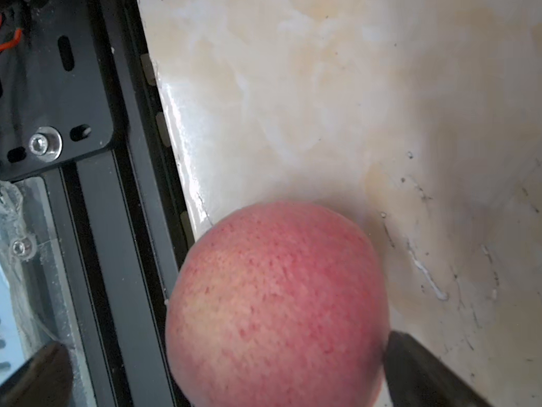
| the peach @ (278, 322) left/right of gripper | right |
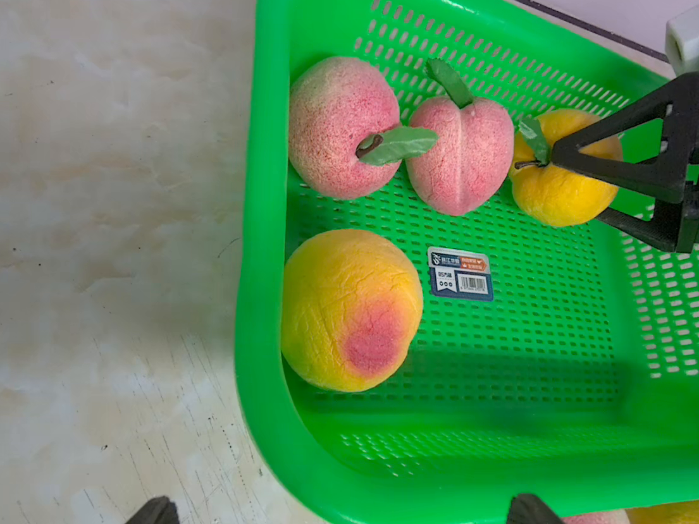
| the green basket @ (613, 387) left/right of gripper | right |
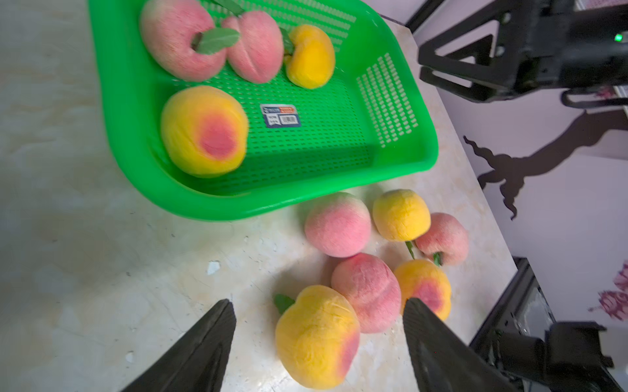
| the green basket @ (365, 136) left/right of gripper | right |
